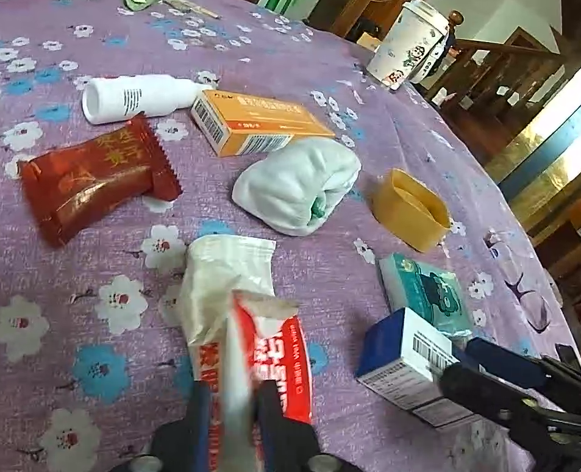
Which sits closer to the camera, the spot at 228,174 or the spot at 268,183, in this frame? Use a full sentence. The spot at 228,174 and the spot at 268,183 differ in depth, and the closer of them is the spot at 268,183.
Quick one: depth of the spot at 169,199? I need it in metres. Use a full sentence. The spot at 169,199 lies at roughly 0.177 m from the camera.
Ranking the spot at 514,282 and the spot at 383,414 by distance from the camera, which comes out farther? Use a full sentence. Of the spot at 514,282 and the spot at 383,414, the one farther from the camera is the spot at 514,282.
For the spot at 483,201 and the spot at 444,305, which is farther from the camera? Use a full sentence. From the camera's viewpoint, the farther of the spot at 483,201 and the spot at 444,305 is the spot at 483,201.
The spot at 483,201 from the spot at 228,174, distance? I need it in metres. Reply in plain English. Straight-line distance, the spot at 483,201 to the spot at 228,174: 0.437 m.
